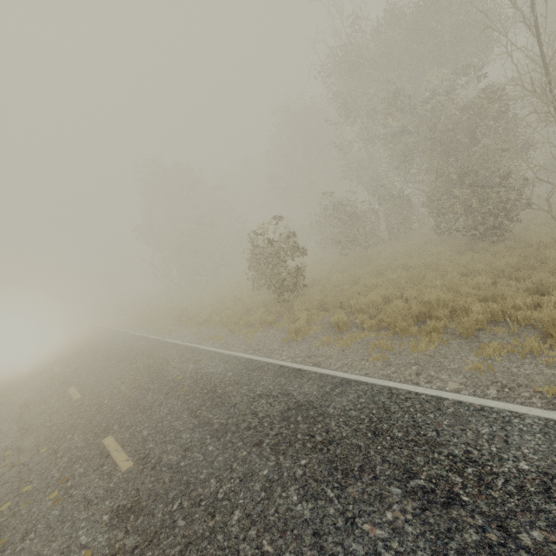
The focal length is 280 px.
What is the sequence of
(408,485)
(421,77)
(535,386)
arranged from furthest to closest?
(421,77) > (535,386) > (408,485)

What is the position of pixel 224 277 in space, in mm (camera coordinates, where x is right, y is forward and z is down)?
(-5606, 29172, -46)

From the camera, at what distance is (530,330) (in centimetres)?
558

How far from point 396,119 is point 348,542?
15.3m

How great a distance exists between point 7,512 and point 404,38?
23328 millimetres

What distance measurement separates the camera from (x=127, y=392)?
7.62 meters

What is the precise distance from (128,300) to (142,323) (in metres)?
20.8

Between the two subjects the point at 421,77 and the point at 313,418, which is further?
the point at 421,77

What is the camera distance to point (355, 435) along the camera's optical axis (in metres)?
3.96

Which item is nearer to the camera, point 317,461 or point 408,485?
point 408,485

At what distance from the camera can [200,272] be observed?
2820cm

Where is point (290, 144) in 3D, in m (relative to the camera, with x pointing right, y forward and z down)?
(1.41, 31.12, -14.93)

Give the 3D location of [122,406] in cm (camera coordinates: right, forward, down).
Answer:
(-386, 689, 317)

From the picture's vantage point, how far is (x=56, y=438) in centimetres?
627

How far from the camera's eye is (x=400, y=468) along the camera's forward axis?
10.8 feet

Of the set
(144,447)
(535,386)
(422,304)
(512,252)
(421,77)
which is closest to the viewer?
(535,386)

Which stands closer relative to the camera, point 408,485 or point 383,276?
point 408,485

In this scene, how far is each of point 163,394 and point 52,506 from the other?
274cm

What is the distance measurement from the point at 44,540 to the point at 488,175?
1706cm

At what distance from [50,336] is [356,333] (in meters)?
26.3

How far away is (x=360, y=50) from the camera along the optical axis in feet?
50.5
